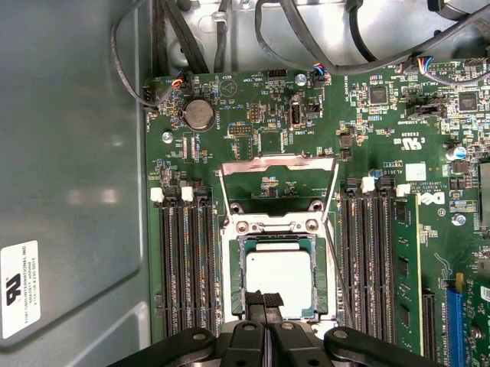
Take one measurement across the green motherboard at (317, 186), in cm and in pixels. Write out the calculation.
Physical size ≈ 16.9 cm
Edge pixels: (317, 68), (317, 325)
Size in pixels = 325 − 68 = 257 px
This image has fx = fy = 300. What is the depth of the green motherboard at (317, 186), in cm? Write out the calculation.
Depth = focal length × physical size ÷ size in pixels = 300 × 16.9 ÷ 257 = 19.7 cm
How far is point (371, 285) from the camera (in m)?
0.20
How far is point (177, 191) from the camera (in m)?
0.21
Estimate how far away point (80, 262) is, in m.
0.14
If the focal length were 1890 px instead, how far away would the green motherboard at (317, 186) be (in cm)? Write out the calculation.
Depth = focal length × physical size ÷ size in pixels = 1890 × 16.9 ÷ 257 = 124.3 cm
